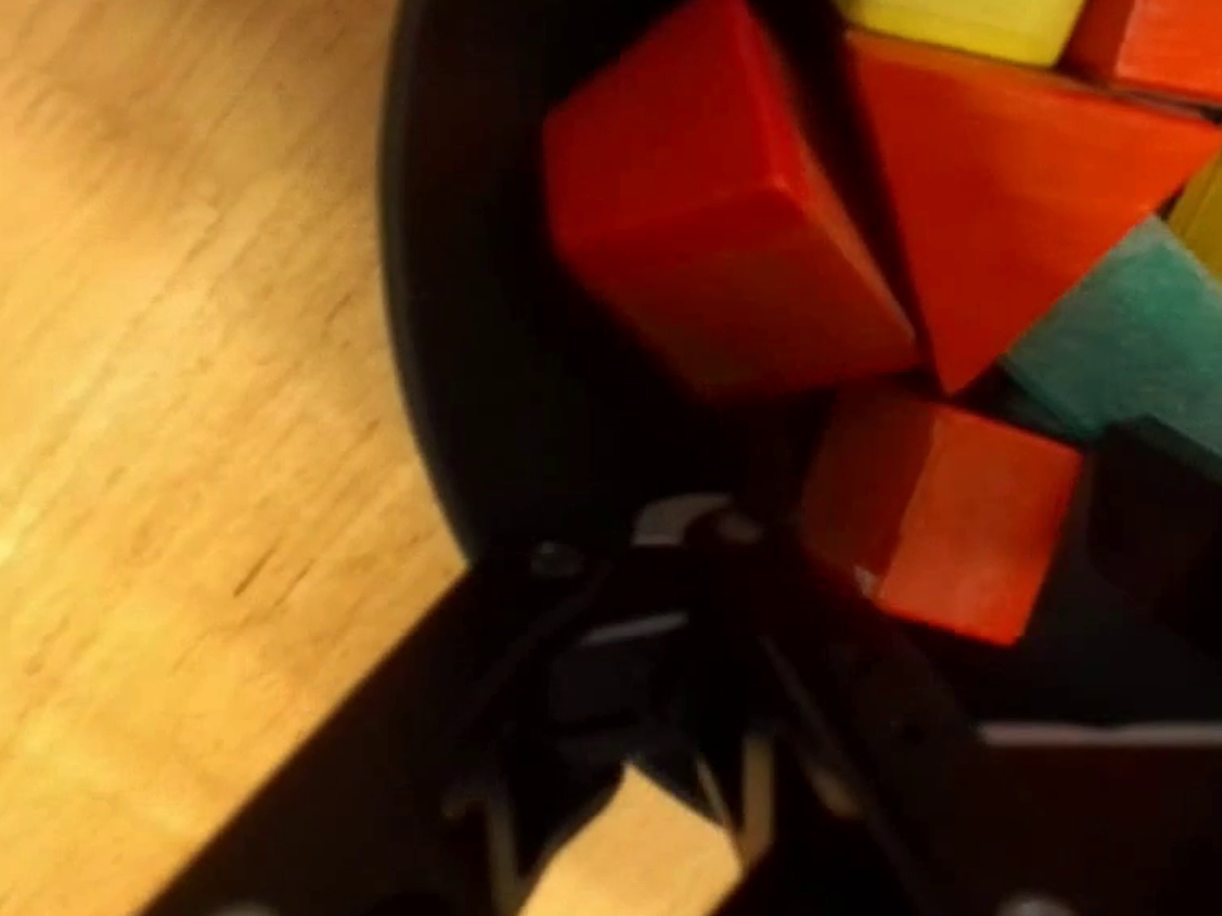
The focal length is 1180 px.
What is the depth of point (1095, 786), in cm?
9.0
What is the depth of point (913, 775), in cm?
8.1
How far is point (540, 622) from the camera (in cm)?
10.7
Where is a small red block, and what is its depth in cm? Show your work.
Location: (937, 488)
Edges: (809, 473), (1052, 553)
Size in the image = √((1052 − 809)² + (553 − 473)²) = 256 px
Physical size ≈ 3.4 cm
Depth = focal length × physical size / size in the image = 1180 × 3.4 / 256 = 15.7 cm
